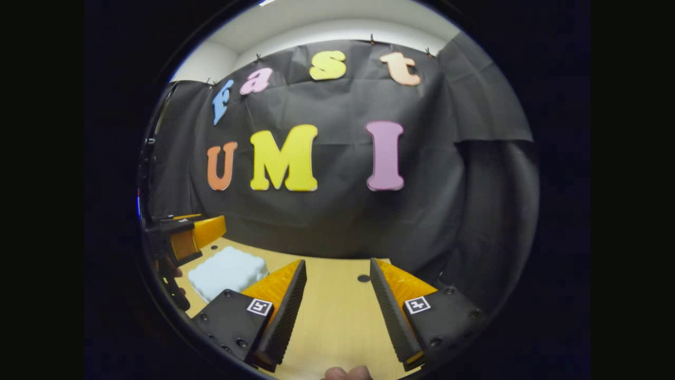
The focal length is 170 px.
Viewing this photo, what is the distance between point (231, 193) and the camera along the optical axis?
0.75m

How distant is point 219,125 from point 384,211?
982mm

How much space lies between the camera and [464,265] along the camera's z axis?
672 millimetres

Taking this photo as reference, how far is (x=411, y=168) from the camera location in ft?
2.20

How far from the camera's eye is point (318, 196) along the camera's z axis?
74.2 cm

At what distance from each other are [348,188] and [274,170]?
1.134 ft

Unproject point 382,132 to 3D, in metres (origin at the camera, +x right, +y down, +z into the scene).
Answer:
(0.197, -0.346, 0.643)

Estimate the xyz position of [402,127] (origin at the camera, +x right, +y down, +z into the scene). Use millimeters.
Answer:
(289, -377, 629)

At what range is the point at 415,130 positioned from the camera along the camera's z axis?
62.8 centimetres

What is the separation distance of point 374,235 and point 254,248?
0.61m

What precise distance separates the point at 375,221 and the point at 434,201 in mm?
294

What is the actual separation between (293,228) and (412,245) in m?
0.57

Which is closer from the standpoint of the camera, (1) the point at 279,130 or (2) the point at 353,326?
(2) the point at 353,326

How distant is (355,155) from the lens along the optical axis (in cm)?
68.7

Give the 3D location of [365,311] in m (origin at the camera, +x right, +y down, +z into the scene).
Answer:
(0.099, 0.383, 0.449)

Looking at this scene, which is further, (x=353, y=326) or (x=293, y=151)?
(x=293, y=151)

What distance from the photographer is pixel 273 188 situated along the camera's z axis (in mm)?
761

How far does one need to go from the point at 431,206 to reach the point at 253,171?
84.3 cm

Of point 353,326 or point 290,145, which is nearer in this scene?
point 353,326

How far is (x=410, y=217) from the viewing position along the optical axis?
72.2 cm

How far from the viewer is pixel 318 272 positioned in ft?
2.23
